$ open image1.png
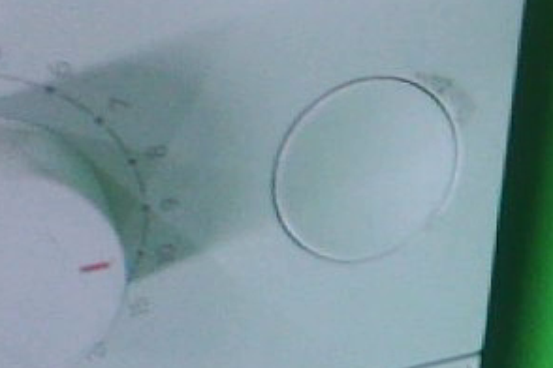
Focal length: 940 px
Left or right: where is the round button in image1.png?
right
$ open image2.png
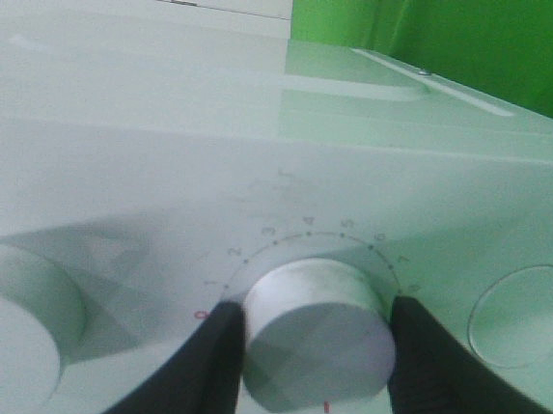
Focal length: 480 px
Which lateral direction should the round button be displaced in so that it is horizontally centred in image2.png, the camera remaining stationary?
left
